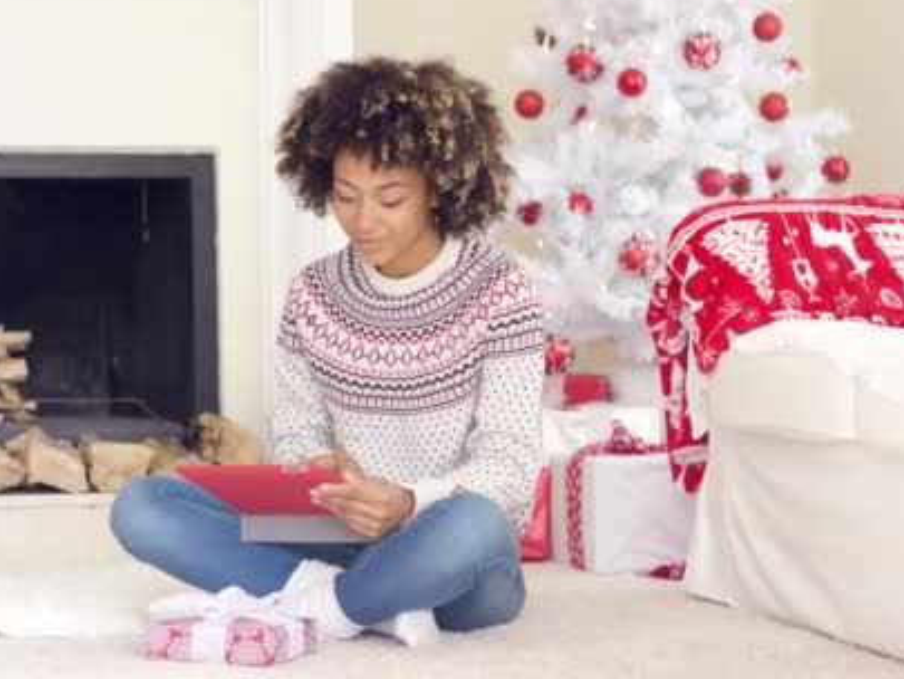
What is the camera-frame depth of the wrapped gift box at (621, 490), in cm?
318.8
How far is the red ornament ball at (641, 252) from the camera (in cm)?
387.3
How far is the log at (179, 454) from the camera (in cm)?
347.7
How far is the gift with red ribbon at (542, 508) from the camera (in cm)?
337.1
